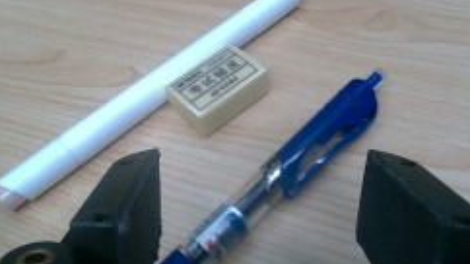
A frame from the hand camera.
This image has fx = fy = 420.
Question: To drag the slim white pen at (37,173) away from the blue pen at (344,119), should I pull it leftward in the picture?
Answer: Yes.

Question: Suppose the image were accidentally flipped horizontally. Would the blue pen at (344,119) then show up to the left or right of the slim white pen at (37,173)?
Answer: Left.

